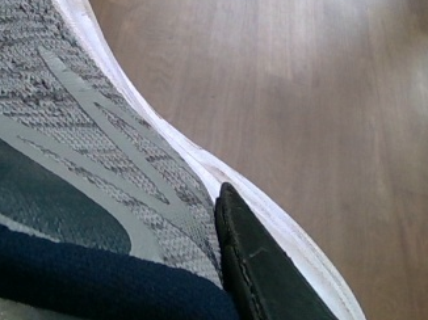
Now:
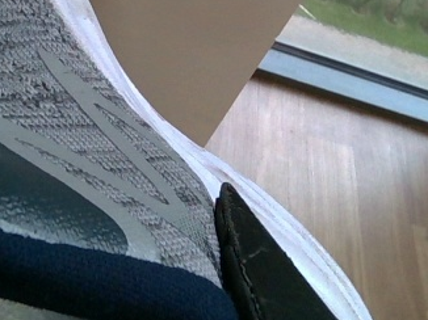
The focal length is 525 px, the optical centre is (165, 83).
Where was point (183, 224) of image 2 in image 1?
moved
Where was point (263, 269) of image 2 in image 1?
on the gripper
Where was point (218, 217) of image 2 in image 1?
on the gripper
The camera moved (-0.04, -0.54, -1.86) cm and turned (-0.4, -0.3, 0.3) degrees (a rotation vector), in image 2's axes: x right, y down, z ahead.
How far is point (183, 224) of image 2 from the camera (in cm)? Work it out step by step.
In image 1: it moved, so can't triangulate
Depth by eye ≈ 8.0 cm
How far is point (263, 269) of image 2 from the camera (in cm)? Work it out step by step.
In image 1: it moves with the camera, so can't triangulate
Depth by eye ≈ 7.3 cm
